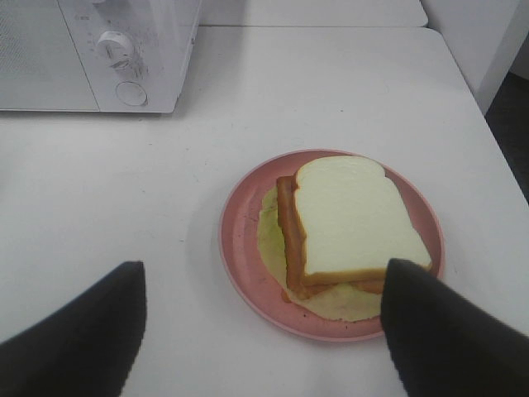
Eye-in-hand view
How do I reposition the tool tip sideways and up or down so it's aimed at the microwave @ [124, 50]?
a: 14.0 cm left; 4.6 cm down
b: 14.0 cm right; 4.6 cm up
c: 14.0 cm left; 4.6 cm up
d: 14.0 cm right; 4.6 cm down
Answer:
c
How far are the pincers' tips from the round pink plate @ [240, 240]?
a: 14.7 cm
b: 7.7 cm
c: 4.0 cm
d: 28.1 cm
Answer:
d
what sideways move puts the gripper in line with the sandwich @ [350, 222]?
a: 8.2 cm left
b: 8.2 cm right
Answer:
b
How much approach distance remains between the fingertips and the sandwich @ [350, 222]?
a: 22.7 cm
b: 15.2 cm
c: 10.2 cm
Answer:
a
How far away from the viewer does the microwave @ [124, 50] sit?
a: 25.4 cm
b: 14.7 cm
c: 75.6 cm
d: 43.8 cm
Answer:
d
